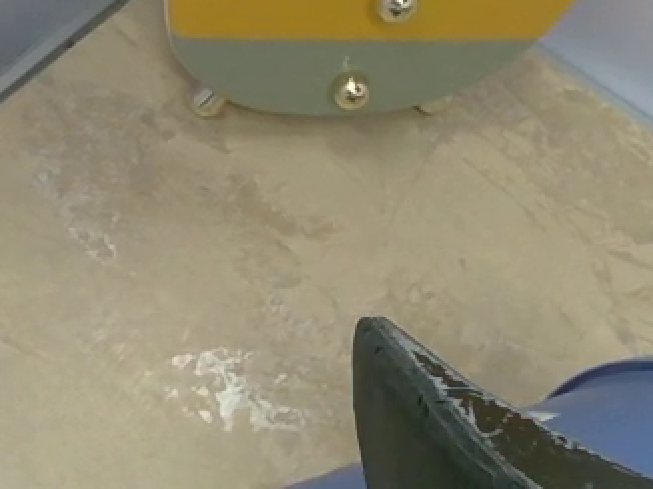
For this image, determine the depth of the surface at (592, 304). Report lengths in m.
About 0.556 m.
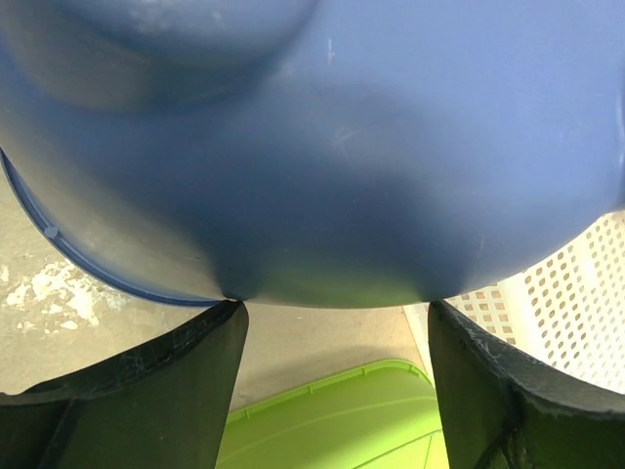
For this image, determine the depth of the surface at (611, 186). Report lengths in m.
About 0.086 m.
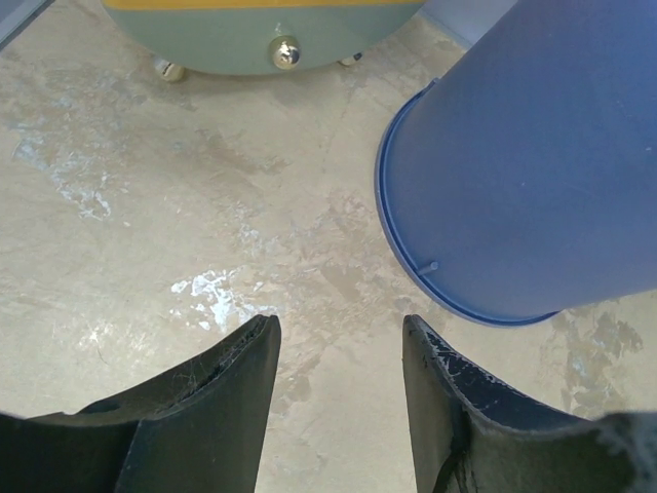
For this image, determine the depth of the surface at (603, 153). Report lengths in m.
About 0.196 m.
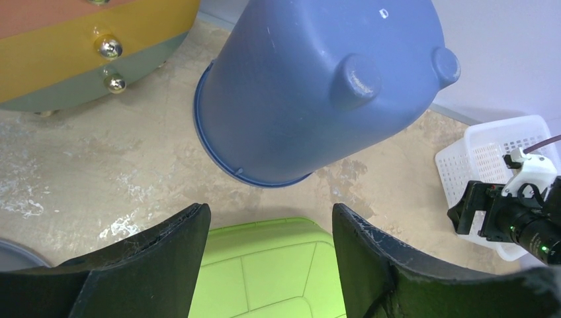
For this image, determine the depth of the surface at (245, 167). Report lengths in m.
About 0.400 m.
